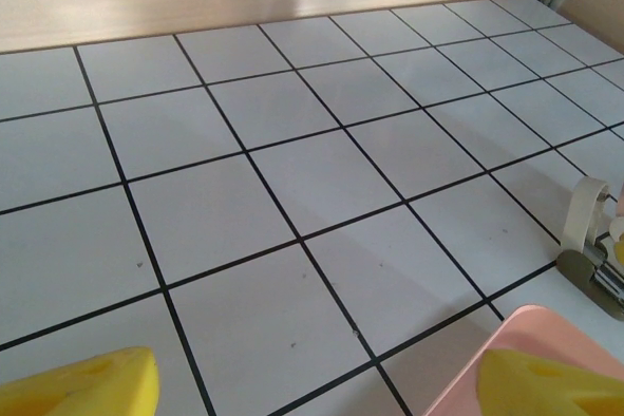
- Tell me the sideways offset of the pink tray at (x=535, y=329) relative to the end effector.
- Right: 140 millimeters.
- What forward distance along the tool axis separates the fingertips from the stapler?
- Approximately 188 millimeters.
- On which side, left or right, of the fingers is the stapler?
- Right.
